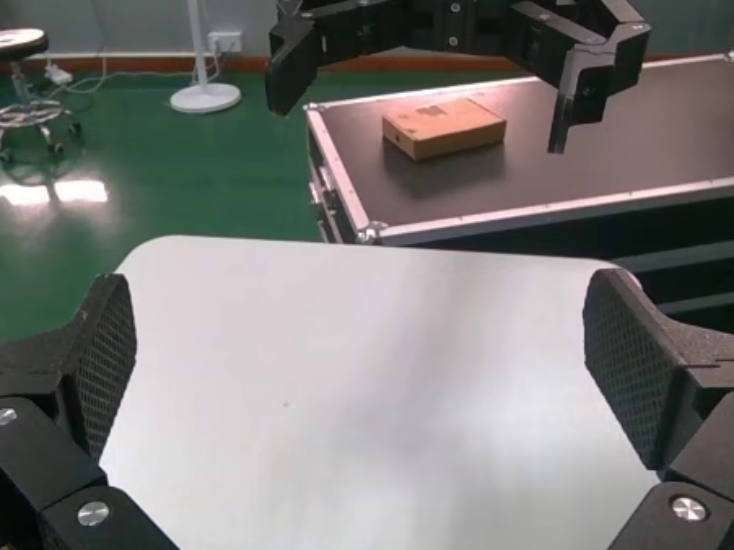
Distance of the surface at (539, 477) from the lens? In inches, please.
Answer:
About 21.7 in.
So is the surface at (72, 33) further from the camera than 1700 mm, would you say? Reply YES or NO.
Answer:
YES
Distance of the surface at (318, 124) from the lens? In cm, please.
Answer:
Its depth is about 173.6 cm.
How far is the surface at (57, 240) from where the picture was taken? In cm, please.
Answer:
That's 233.4 cm.
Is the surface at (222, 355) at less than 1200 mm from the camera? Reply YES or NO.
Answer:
YES
